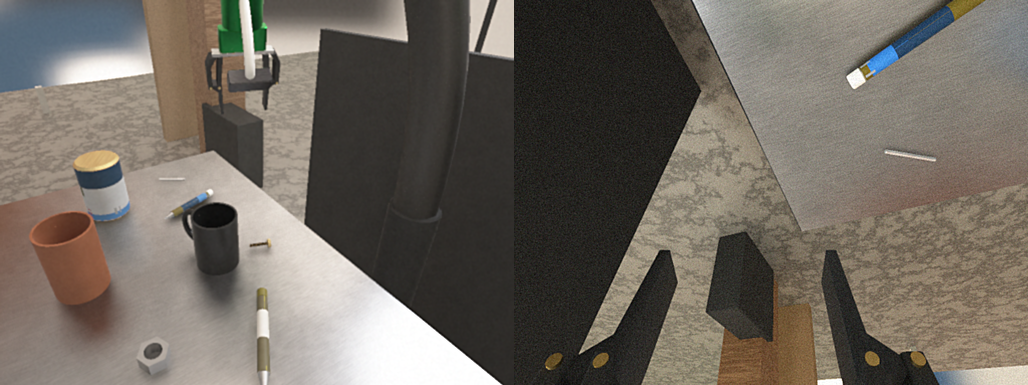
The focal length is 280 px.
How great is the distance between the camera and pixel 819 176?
1.021ft

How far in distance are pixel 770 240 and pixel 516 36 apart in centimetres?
136.8

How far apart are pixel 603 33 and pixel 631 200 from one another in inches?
14.49

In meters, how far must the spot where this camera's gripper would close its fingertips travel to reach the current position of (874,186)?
0.224

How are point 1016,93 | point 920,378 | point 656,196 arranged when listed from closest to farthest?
point 920,378 < point 1016,93 < point 656,196

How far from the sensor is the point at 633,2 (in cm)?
73.1

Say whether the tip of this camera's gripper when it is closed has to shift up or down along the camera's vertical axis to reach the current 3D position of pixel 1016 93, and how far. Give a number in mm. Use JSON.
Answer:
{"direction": "up", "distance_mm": 125}

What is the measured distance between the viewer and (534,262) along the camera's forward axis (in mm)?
361

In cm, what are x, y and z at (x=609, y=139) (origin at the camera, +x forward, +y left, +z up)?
(53.4, 31.2, 10.1)

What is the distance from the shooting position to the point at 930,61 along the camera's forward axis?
0.739ft

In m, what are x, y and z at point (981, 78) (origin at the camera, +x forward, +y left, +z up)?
(0.233, -0.178, 0.096)

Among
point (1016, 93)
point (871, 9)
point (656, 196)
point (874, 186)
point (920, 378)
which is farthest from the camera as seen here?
point (656, 196)

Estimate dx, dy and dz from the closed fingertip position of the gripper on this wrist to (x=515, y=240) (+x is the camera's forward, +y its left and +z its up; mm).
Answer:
(203, 309, -21)

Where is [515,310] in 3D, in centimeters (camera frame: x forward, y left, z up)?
(33.0, 30.4, -14.1)

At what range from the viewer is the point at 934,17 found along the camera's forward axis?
0.196 meters

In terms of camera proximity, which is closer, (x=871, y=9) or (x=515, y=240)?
(x=871, y=9)

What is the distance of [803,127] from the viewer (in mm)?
268

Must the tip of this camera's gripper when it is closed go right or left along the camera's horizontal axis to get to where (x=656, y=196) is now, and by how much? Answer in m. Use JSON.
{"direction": "left", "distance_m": 0.562}

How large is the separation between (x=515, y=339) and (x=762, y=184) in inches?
41.49

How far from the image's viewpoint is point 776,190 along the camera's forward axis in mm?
1347

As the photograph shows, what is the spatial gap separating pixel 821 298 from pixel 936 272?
823 mm

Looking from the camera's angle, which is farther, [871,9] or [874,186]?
[874,186]

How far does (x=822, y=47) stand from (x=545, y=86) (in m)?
0.456

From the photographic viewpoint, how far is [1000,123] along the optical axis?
0.859ft

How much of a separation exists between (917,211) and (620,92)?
1402mm

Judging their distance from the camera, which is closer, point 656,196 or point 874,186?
point 874,186

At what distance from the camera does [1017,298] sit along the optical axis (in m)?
2.076
